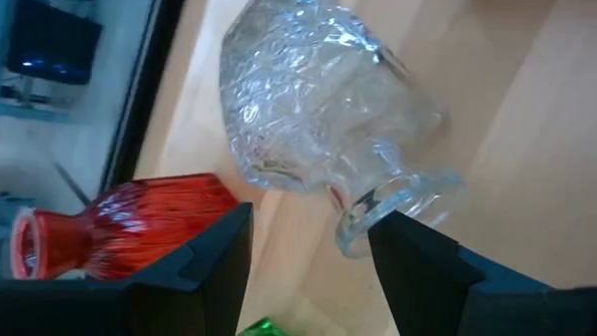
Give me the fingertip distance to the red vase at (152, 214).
10.3 centimetres
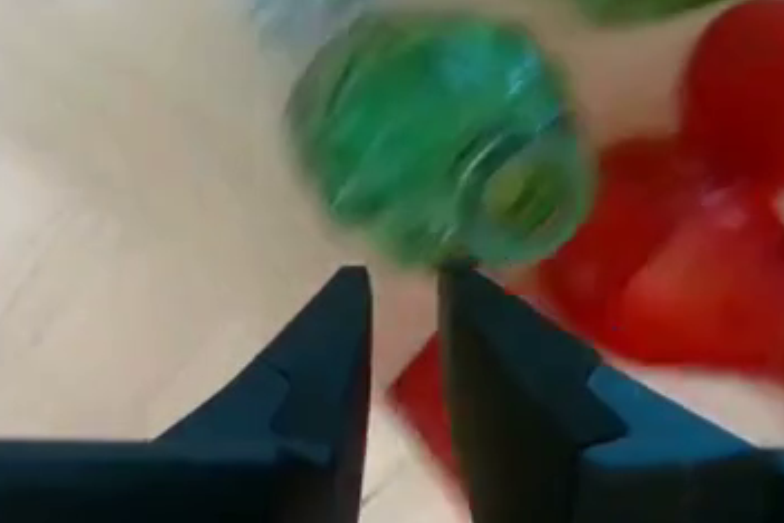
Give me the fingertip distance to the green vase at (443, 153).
4.5 centimetres
